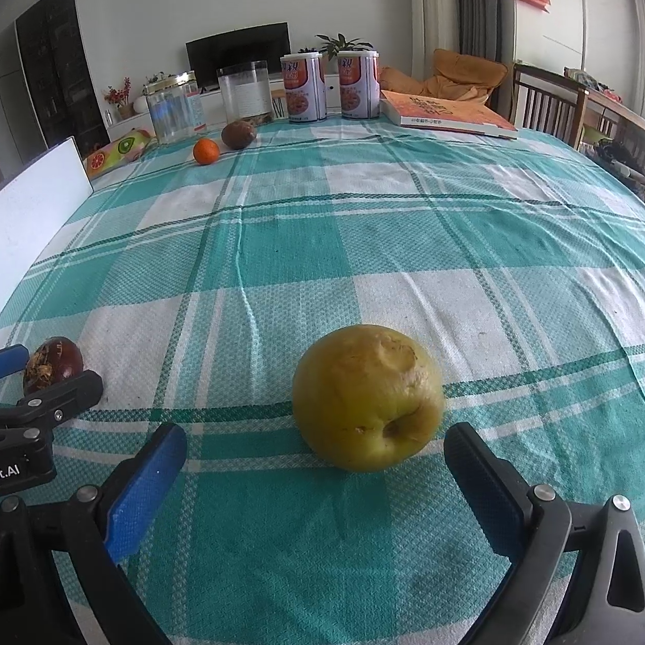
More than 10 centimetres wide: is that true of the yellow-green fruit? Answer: No
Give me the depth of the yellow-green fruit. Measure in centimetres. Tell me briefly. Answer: Roughly 8.6 centimetres from the viewpoint.
